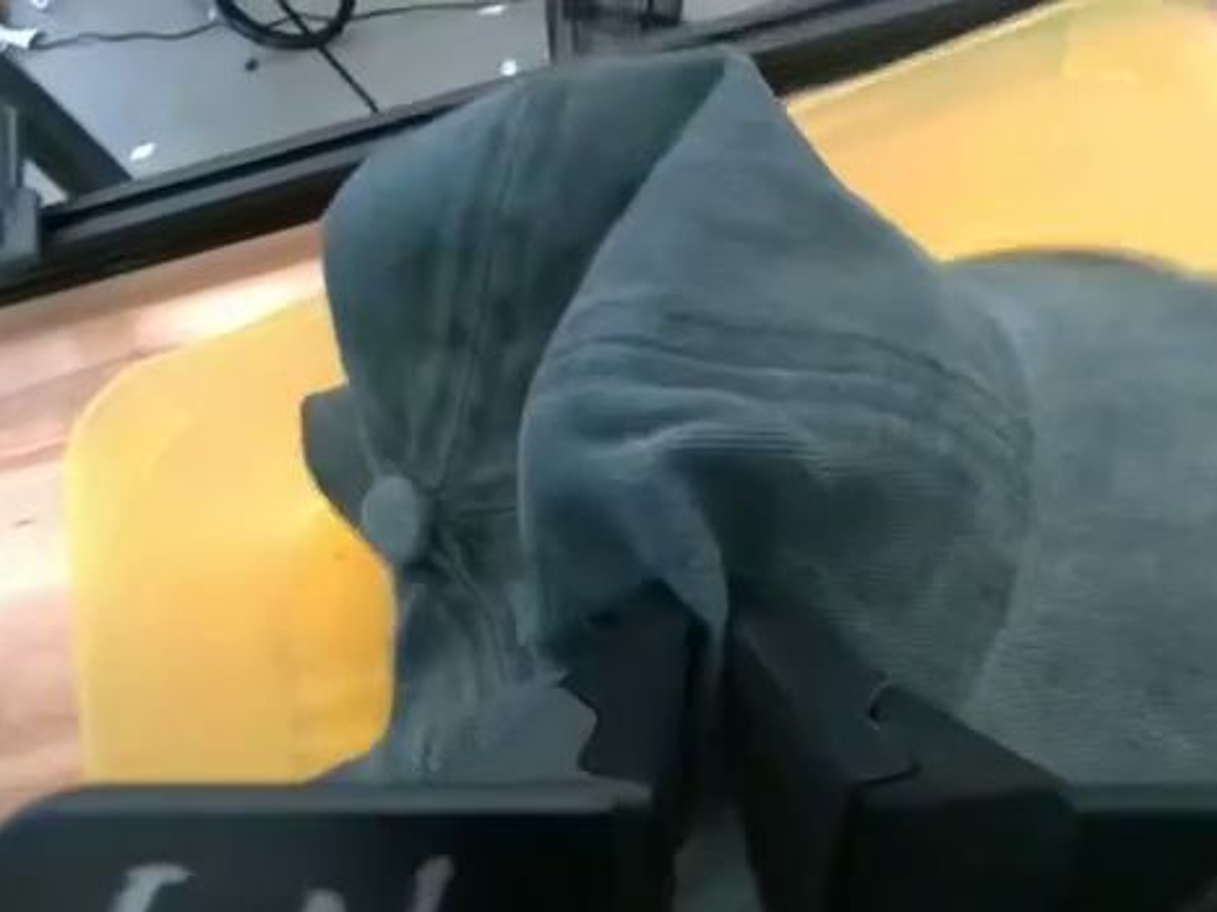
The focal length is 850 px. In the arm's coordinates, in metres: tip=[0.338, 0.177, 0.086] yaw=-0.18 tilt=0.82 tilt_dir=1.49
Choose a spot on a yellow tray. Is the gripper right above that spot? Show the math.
Yellow tray: at (204, 522)
Where the gripper would land: (705, 624)
Offset right in the picture: about -0.134 m
Offset up in the picture: about 0.059 m
Picture right, in the arm's axes = (cos(yaw), sin(yaw)) = (cos(-0.18), sin(-0.18)) = (0.984, -0.179)
Picture up, in the arm's axes = (-sin(yaw), cos(yaw)) = (0.179, 0.984)
Move = offset right * picture right + offset up * picture up = -0.134 * (0.984, -0.179) + 0.059 * (0.179, 0.984) = (-0.121, 0.082) m
Target = tip + move = (0.338, 0.177) + (-0.121, 0.082) = (0.217, 0.259) m
Distance to move = sqrt((-0.121)^2 + 0.082^2) = 0.146 m
Lined up (within 0.02 m)? 0.146 >= 0.02, so no
